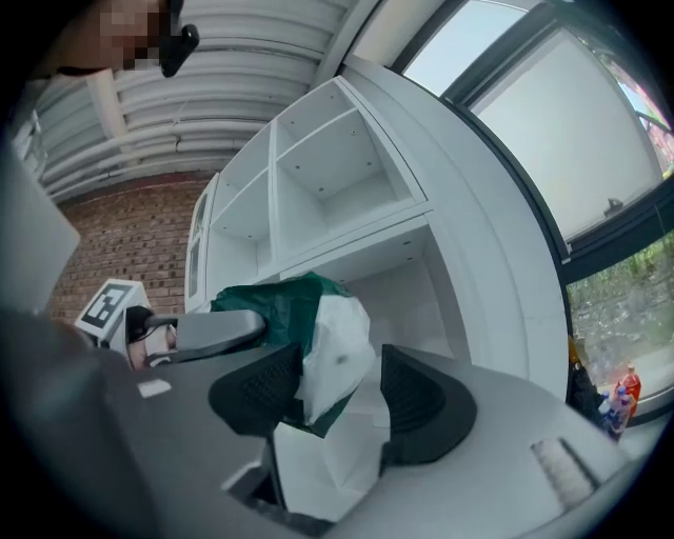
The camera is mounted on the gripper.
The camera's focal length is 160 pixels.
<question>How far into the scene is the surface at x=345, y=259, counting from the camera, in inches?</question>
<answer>roughly 10.2 inches</answer>
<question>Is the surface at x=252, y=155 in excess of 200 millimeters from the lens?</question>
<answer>yes</answer>
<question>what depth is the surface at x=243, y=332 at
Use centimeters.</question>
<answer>roughly 11.3 centimeters</answer>
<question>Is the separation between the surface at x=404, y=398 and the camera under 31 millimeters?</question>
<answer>no</answer>
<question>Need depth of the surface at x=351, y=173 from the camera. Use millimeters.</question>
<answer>roughly 480 millimeters</answer>
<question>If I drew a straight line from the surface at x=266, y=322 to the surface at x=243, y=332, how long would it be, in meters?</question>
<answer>roughly 0.021 meters</answer>
